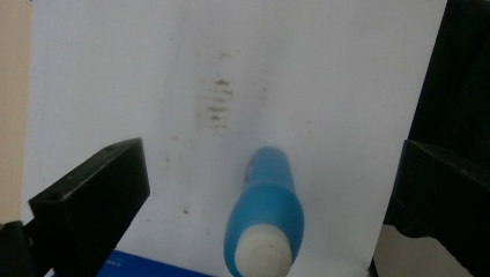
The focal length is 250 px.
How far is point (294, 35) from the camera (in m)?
0.30
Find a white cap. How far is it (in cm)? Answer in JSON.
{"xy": [262, 254], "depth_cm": 13.6}
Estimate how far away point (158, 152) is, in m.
0.34
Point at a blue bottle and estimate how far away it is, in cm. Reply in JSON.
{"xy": [266, 222], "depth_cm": 15.0}
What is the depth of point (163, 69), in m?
0.32
